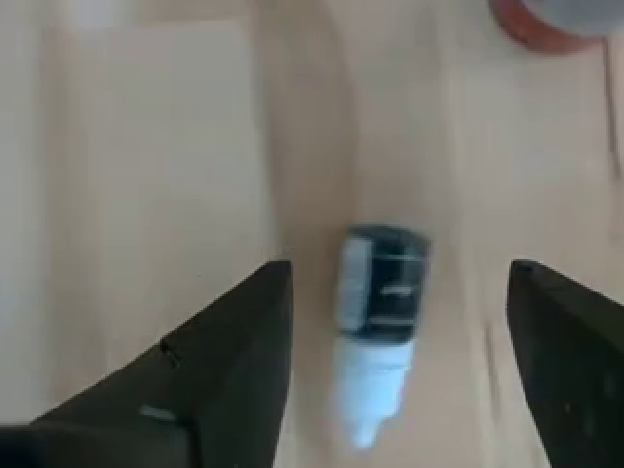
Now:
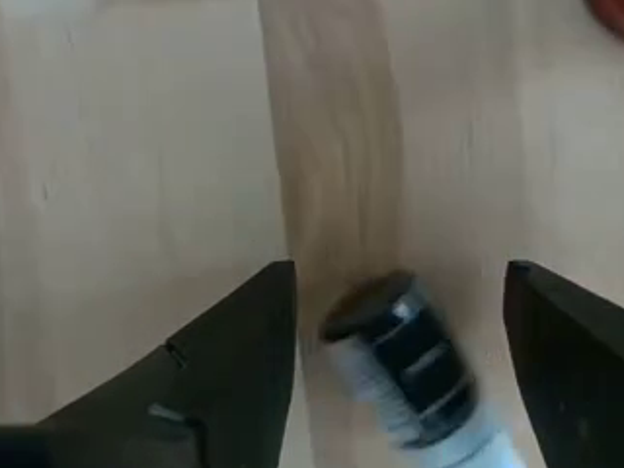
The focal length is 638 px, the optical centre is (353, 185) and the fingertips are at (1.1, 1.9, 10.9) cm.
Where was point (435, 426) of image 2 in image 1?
[386, 333]
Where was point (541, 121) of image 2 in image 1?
[462, 111]
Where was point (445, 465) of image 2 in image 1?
[383, 365]
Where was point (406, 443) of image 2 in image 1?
[353, 330]
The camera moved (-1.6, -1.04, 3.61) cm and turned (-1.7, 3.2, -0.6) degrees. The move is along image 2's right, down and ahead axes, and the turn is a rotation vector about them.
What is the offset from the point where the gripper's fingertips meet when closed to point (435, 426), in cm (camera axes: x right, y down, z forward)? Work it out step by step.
In image 1: (386, 333)
Lens distortion: small
With the camera's turn undone = (386, 333) rotated by (1.7, -3.2, 0.6) degrees = (349, 313)
Shift in y = 313 − 426 = -113 px
Pixels from centre = 313 − 185 = 128 px
Depth = (focal length × move down − pixels from centre × move ahead) / shift = (638 × (-1.04) − 128 × 3.61) / (-113) = (-663.52 − 462.08) / (-113) = -1125.6 / (-113) = 10.0 cm
Right of the camera = (x − centre x) × depth / focal length = (435 − 353) × 10.0 / 638 = 1.3 cm
Down from the camera = (y − centre y) × depth / focal length = (426 − 185) × 10.0 / 638 = 3.8 cm
From the fingertips = (right, down, depth) − fingertips = (1.3, 3.8, 10.0) − (1.1, 1.9, 10.9) = (0.2, 1.9, -0.9) cm
Between the fingers? maybe
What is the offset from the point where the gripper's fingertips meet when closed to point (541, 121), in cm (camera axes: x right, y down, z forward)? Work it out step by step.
In image 1: (462, 111)
Lens distortion: small
With the camera's turn undone = (462, 111) rotated by (1.7, -3.2, 0.6) degrees = (427, 93)
Shift in x = 427 − 541 = -114 px
Pixels from centre = 427 − 353 = 74 px
Depth = (focal length × move right − pixels from centre × move ahead) / shift = (638 × (-1.6) − 74 × 3.61) / (-114) = (-1020.8 − 267.14) / (-114) = -1287.94 / (-114) = 11.3 cm
Right of the camera = (x − centre x) × depth / focal length = (541 − 353) × 11.3 / 638 = 3.3 cm
Down from the camera = (y − centre y) × depth / focal length = (121 − 185) × 11.3 / 638 = -1.1 cm
From the fingertips = (right, down, depth) − fingertips = (3.3, -1.1, 11.3) − (1.1, 1.9, 10.9) = (2.2, -3.0, 0.4) cm
Between the fingers? no
